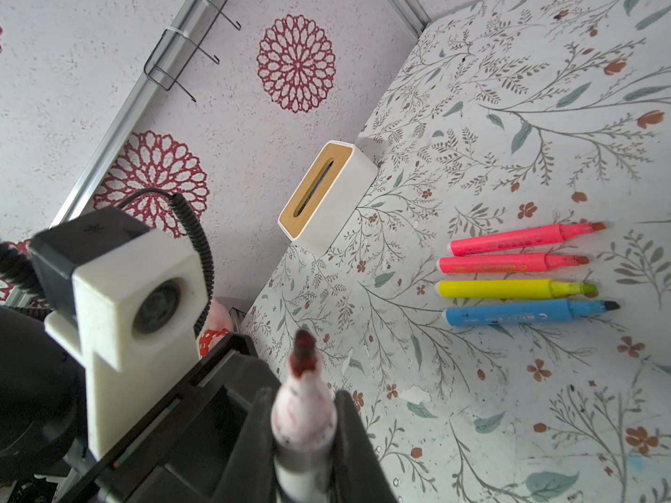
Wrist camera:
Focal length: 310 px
1. If the photo were rotated 180 degrees, which side of the white pen located at 303,411 would the yellow pen located at 540,289 be on, left or right?
Left.
2. If this photo were cropped to just its right half, would most of the yellow pen located at 540,289 survive the crop?
Yes.
3. Advising a photographer using on-camera flash on two matching objects: which risks being underexposed, the yellow pen located at 540,289 or the white pen located at 303,411?
The yellow pen.
4. In the OpenGL convention, where the camera looks down the negative z axis, which object has the more negative z value, the white pen located at 303,411 or the yellow pen located at 540,289?
The yellow pen.
